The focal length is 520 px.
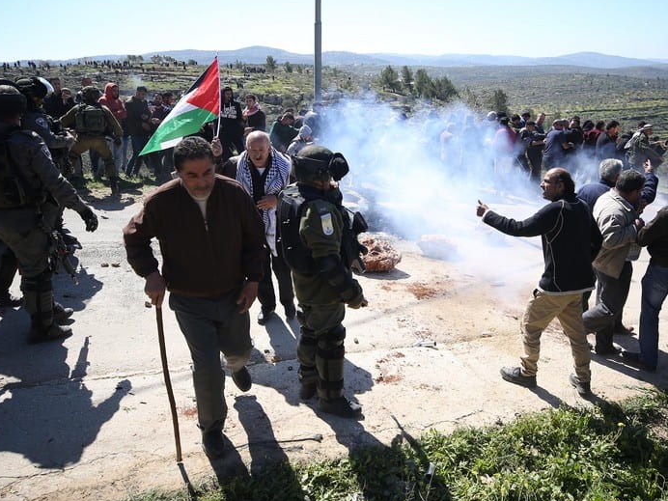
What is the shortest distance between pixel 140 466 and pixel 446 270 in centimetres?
478

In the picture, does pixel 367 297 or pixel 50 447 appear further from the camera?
pixel 367 297

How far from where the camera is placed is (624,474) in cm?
351

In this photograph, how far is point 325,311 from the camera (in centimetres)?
386

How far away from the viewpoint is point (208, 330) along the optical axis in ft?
11.5

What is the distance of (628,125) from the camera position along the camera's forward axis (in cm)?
2449

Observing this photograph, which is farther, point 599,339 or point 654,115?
point 654,115

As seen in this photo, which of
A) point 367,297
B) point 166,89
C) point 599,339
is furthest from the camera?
point 166,89

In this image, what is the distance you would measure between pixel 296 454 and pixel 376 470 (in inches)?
22.3

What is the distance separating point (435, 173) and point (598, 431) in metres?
9.68

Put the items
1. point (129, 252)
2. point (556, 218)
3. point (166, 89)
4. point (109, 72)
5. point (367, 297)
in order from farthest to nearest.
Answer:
point (109, 72), point (166, 89), point (367, 297), point (556, 218), point (129, 252)

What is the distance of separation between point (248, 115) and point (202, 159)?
7.96 metres

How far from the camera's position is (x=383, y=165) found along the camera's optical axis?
13.0 meters

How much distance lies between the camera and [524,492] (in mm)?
3382

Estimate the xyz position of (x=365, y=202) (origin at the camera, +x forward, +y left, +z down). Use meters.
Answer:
(10.41, -0.67, -1.00)

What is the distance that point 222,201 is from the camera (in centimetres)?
334

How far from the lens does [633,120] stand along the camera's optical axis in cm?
2623

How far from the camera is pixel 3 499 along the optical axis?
3.33 m

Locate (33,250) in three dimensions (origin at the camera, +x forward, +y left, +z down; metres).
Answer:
(4.83, 2.62, -0.02)

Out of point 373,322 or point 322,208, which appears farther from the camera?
point 373,322

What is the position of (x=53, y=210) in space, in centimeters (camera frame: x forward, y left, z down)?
(513, 262, -39)

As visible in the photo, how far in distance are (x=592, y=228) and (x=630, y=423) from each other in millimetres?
1611

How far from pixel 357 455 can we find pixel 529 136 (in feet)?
38.0
